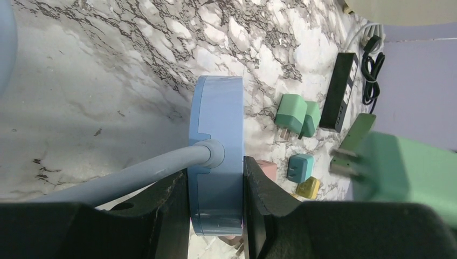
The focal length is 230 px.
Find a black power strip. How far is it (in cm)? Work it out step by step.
Pixel: (346, 65)
Opposite edges: (329, 129), (350, 52)
Size in pixels = sqrt((350 - 329)^2 + (129 - 52)^2) = 80 px
Real size ≈ 15.7 cm
Distance from the camera = focal length * real size / size in pixels = 230 * 15.7 / 80 = 45.1 cm
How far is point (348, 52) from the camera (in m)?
0.477
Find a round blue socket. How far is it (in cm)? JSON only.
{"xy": [216, 109], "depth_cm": 12.2}
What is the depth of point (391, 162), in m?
0.107
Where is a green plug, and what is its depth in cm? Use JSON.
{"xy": [291, 113], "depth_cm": 31.3}
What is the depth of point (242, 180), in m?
0.116
